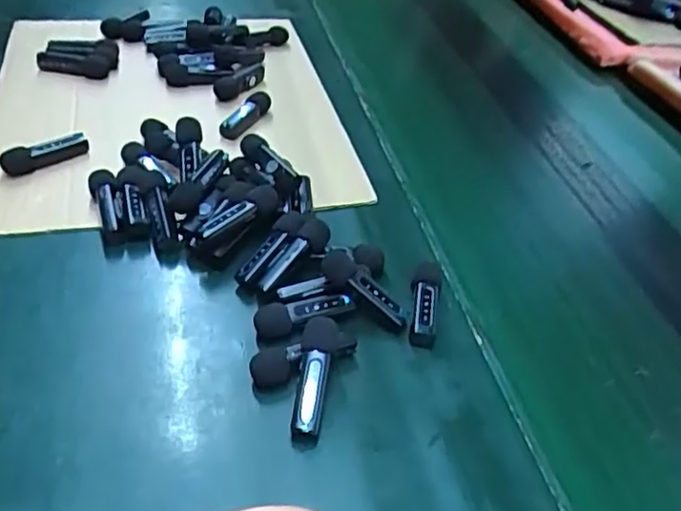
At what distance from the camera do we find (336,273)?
0.396 m

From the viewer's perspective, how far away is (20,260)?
0.412 metres

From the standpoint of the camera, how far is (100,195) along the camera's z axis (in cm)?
44.4

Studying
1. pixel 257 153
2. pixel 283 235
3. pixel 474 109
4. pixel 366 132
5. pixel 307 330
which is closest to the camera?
pixel 307 330

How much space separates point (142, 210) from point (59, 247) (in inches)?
2.38

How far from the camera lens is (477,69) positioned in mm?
1424

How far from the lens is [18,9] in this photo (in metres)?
0.694

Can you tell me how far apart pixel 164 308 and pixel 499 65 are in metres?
1.179

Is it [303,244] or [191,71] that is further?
[191,71]

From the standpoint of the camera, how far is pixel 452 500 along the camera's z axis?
31.5 centimetres

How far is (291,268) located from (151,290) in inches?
3.64

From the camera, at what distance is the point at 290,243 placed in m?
0.409

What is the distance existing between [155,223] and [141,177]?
4.0 centimetres

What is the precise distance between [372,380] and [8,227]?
26.8 cm

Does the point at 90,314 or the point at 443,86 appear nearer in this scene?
the point at 90,314

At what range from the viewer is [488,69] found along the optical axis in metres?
1.402

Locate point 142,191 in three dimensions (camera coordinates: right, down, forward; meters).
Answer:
(-0.141, -0.046, 0.443)

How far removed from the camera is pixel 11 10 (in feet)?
2.294

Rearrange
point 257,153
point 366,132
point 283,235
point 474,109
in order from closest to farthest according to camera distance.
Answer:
point 283,235 < point 257,153 < point 366,132 < point 474,109

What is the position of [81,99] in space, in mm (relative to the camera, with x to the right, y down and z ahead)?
(-254, -153, 610)

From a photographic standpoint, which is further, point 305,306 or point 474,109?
point 474,109

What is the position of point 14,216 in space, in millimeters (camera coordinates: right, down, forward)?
(-224, -27, 429)

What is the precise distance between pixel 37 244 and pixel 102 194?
55mm
